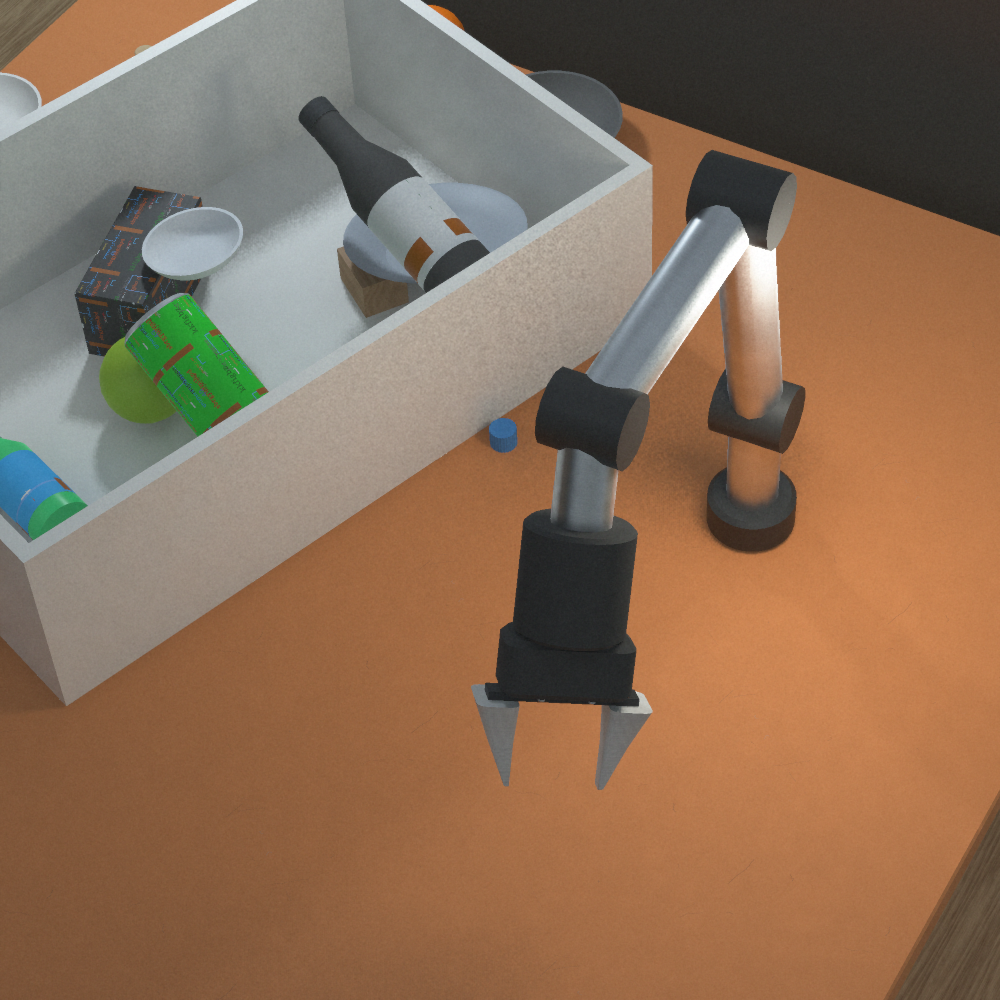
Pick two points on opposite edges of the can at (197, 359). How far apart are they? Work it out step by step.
Real size: about 6.5 cm
Opposite edges: (160, 390), (224, 338)
Size in pixels = sqrt((224 - 160)^2 + (390 - 338)^2) = 82 px
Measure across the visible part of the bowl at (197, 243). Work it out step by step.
Real size: about 8.1 cm
Opposite edges: (143, 243), (240, 243)
Size in pixels = 240 - 143 = 97 px
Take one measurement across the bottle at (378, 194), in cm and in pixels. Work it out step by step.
Real size: about 5.8 cm
Opposite edges: (357, 214), (411, 166)
Size in pixels = sqrt((411 - 357)^2 + (214 - 166)^2) = 72 px
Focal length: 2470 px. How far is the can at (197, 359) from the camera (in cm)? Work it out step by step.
Distance from the camera = focal length * real size / size in pixels = 2470 * 6.5 / 82 = 195.8 cm
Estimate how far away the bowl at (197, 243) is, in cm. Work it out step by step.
Distance from the camera = focal length * real size / size in pixels = 2470 * 8.1 / 97 = 206.3 cm
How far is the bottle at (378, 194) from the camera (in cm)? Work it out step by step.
Distance from the camera = focal length * real size / size in pixels = 2470 * 5.8 / 72 = 199.0 cm
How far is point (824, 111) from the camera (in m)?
2.327
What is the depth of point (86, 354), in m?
2.085
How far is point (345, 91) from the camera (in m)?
2.263
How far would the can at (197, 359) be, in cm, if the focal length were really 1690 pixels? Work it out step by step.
Distance from the camera = focal length * real size / size in pixels = 1690 * 6.5 / 82 = 134.0 cm
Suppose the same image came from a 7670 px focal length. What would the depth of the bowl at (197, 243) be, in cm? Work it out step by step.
Distance from the camera = focal length * real size / size in pixels = 7670 * 8.1 / 97 = 640.5 cm
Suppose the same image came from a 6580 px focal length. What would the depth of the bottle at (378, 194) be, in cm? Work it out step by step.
Distance from the camera = focal length * real size / size in pixels = 6580 * 5.8 / 72 = 530.1 cm
